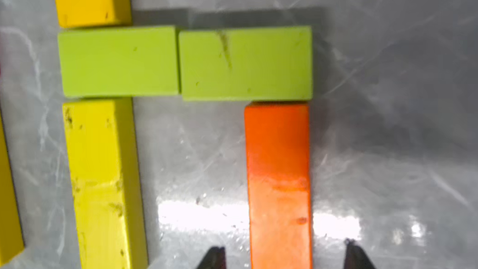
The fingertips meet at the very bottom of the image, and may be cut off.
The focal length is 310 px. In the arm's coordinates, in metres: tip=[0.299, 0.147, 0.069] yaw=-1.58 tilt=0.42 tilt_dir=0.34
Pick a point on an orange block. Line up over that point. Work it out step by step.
Orange block: at (277, 182)
Spot straight below the gripper: (288, 202)
Error right in the image: about -0.005 m
Error up in the image: about 0.008 m
Image right, in the arm's axes = (cos(yaw), sin(yaw)) = (cos(-1.58), sin(-1.58)) = (-0.009, -1.000)
Image up, in the arm's axes = (-sin(yaw), cos(yaw)) = (1.000, -0.009)
Move = error right * image right + error up * image up = -0.005 * (-0.009, -1.000) + 0.008 * (1.000, -0.009) = (0.008, 0.005) m
Target = tip + move = (0.299, 0.147) + (0.008, 0.005) = (0.307, 0.152) m
Length of the move = sqrt(0.008^2 + 0.005^2) = 0.009 m
Lined up to begin with (within 0.02 m)? 0.009 < 0.02, so yes
